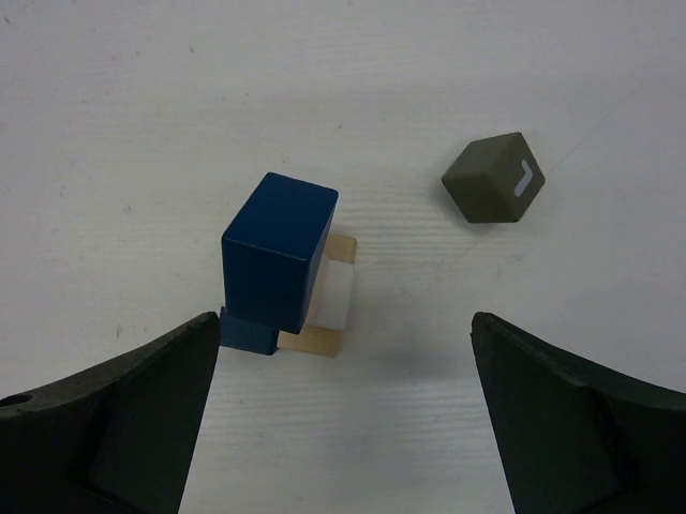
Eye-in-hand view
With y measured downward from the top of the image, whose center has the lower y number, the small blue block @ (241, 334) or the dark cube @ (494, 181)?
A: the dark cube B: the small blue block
A: the dark cube
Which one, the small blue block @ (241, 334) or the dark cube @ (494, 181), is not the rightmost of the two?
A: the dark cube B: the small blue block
B: the small blue block
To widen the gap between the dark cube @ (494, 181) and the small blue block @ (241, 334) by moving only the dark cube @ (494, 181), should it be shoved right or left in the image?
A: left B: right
B: right
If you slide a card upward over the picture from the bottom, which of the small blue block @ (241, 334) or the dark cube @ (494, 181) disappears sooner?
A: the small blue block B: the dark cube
A: the small blue block
